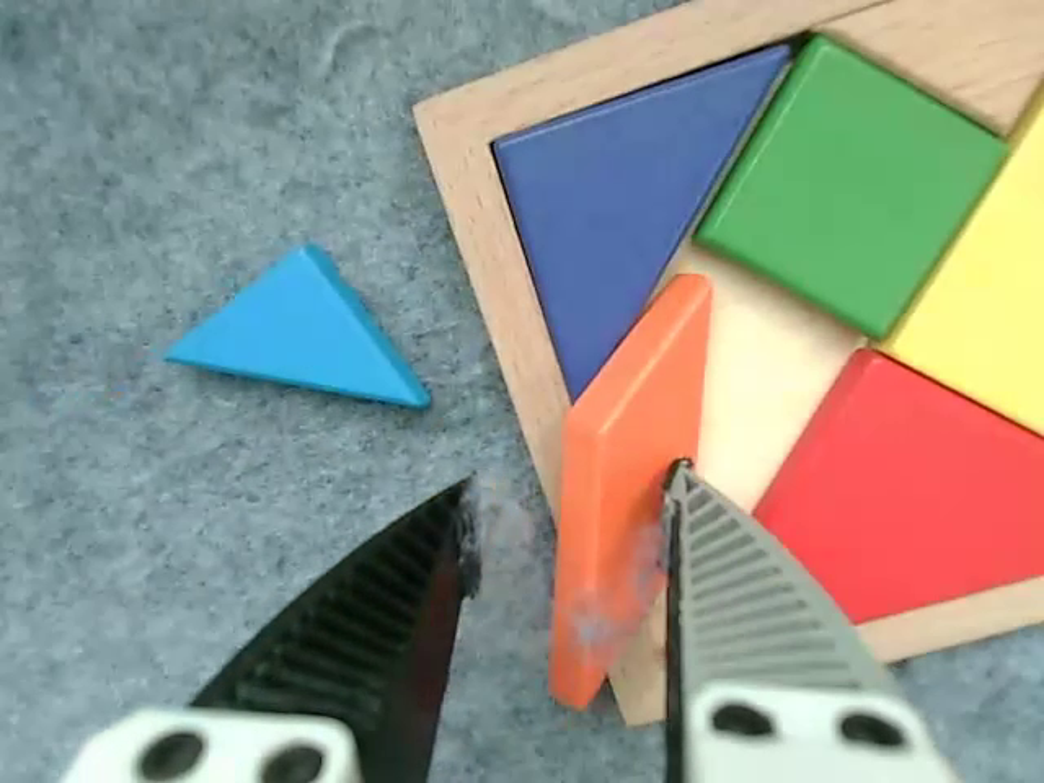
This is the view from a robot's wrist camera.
The real width of the green square is roughly 35 mm.
The blue triangle near (x=296, y=327) is at a depth of 127 mm.
